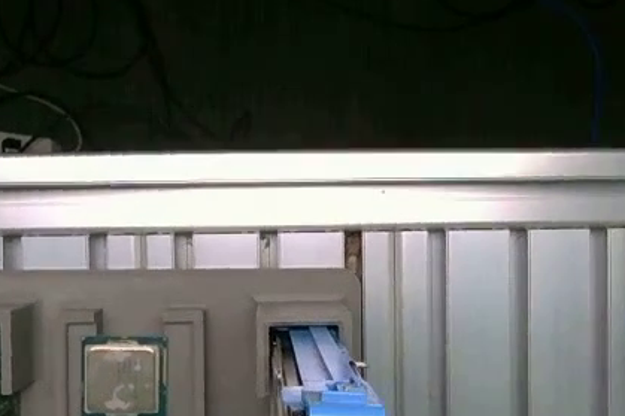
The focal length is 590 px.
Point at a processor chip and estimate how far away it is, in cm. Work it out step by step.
Position in the image: (123, 379)
Endpoints: (81, 379), (164, 379)
Span in the image = 164 − 81 = 83 px
Actual span ≈ 3.6 cm
Depth = focal length × actual span ÷ span in the image = 590 × 3.6 ÷ 83 = 25.6 cm
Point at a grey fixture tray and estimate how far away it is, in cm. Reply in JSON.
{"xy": [225, 301], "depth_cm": 26.9}
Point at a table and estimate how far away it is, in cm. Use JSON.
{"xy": [569, 331], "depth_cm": 28.5}
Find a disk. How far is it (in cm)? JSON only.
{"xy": [325, 370], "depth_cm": 17.8}
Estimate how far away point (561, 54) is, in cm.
113.7
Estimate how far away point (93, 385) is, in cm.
25.5
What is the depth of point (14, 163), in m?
0.273
